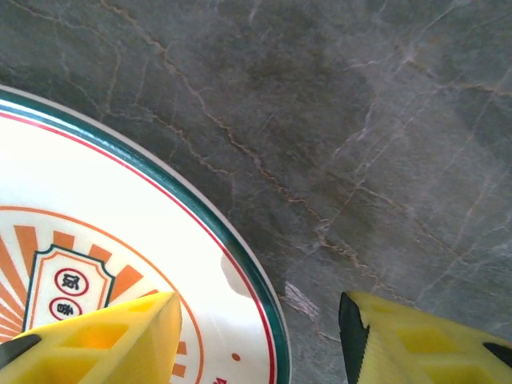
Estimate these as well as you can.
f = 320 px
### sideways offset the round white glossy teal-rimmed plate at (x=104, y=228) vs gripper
4.5 cm left

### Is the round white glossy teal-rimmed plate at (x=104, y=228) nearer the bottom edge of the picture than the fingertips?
no

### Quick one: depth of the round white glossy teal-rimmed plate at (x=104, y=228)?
9.3 cm

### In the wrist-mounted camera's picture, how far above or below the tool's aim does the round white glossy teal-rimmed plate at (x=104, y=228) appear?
2.2 cm up

